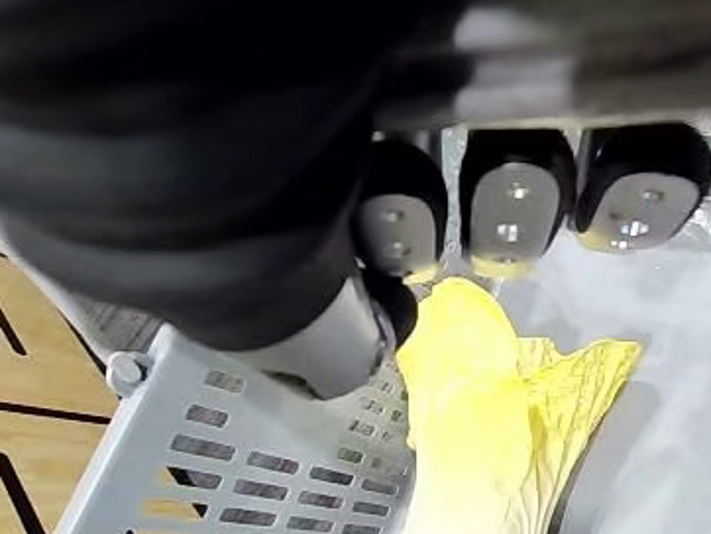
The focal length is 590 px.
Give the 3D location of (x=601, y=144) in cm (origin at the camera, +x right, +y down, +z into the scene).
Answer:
(3.8, -1.9, 9.1)

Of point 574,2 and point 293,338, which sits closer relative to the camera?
point 574,2

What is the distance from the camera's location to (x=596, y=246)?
0.10 meters

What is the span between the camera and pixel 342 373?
0.10 meters

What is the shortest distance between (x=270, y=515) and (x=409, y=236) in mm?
247

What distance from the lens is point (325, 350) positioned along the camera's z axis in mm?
94

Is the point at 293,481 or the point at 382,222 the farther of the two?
the point at 293,481

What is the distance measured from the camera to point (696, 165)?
87 mm

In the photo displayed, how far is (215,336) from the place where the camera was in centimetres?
8.4

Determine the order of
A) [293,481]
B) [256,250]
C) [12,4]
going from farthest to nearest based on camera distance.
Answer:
[293,481] → [256,250] → [12,4]

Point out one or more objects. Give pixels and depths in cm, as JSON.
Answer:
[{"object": "basket", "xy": [242, 527], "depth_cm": 28.9}]

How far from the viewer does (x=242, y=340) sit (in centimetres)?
8.5

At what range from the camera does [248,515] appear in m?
0.29

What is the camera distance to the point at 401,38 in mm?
62

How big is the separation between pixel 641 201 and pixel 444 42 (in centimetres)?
4.8

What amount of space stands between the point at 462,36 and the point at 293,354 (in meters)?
0.05

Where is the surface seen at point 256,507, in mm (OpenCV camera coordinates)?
(-49, 119, 293)
